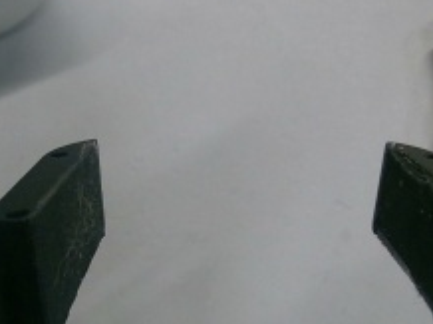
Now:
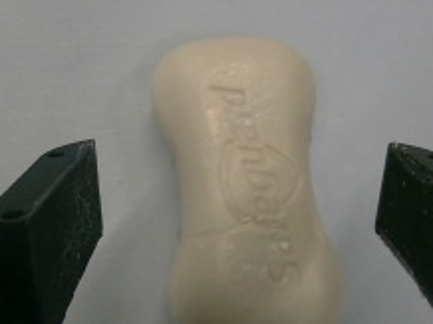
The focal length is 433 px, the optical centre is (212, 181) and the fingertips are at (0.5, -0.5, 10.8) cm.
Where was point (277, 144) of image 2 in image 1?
out of view
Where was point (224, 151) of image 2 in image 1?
out of view
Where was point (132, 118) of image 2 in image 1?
[417, 52]
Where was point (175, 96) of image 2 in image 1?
out of view
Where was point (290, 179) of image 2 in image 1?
out of view
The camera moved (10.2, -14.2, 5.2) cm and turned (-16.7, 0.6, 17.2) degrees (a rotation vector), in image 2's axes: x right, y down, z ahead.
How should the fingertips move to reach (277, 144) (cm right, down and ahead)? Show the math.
In image 1: out of view, so can't triangulate
Depth by eye ≈ 12.1 cm
Right of the camera = (x - centre x) · depth / focal length = (277 - 212) · 12.1 / 433 = 1.8 cm
Down from the camera = (y - centre y) · depth / focal length = (144 - 181) · 12.1 / 433 = -1.0 cm
Offset = (right, down, depth) - fingertips = (1.8, -1.0, 12.1) - (0.5, -0.5, 10.8) = (1.3, -0.5, 1.3) cm
Between the fingers? maybe
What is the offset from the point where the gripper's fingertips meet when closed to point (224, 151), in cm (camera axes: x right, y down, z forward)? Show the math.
In image 1: out of view, so can't triangulate
Depth by eye ≈ 11.9 cm
Right of the camera = (x - centre x) · depth / focal length = (224 - 212) · 11.9 / 433 = 0.3 cm
Down from the camera = (y - centre y) · depth / focal length = (151 - 181) · 11.9 / 433 = -0.8 cm
Offset = (right, down, depth) - fingertips = (0.3, -0.8, 11.9) - (0.5, -0.5, 10.8) = (-0.2, -0.3, 1.1) cm
Between the fingers? maybe
